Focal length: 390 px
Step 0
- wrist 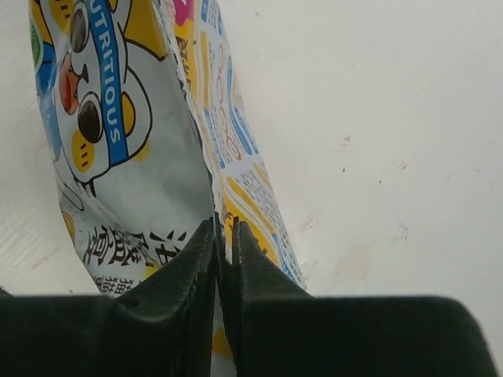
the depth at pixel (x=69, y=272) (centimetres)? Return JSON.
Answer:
{"estimate_cm": 37}
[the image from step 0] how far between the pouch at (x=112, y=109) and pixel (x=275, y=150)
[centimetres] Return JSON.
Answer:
{"estimate_cm": 27}
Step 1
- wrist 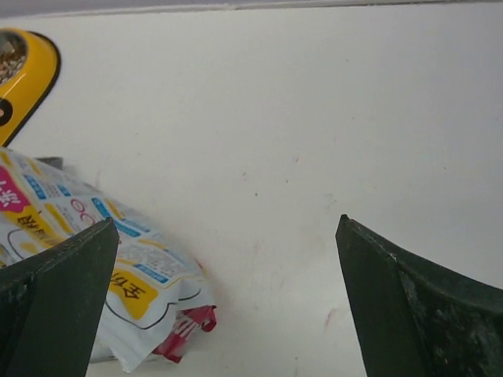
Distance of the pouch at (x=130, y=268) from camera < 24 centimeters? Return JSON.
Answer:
{"estimate": false}
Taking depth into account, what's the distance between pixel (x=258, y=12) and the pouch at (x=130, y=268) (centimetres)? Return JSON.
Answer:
{"estimate_cm": 57}
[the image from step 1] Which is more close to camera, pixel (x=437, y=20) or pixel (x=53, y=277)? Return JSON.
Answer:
{"estimate": "pixel (x=53, y=277)"}
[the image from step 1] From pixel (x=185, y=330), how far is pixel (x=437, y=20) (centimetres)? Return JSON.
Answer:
{"estimate_cm": 65}
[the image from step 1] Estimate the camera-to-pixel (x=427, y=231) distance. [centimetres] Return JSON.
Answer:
{"estimate_cm": 54}
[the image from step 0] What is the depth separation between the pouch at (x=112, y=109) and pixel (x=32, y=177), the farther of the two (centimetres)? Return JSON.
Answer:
{"estimate_cm": 18}
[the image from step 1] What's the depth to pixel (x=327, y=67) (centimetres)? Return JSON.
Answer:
{"estimate_cm": 66}
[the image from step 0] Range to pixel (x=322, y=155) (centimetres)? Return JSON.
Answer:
{"estimate_cm": 45}
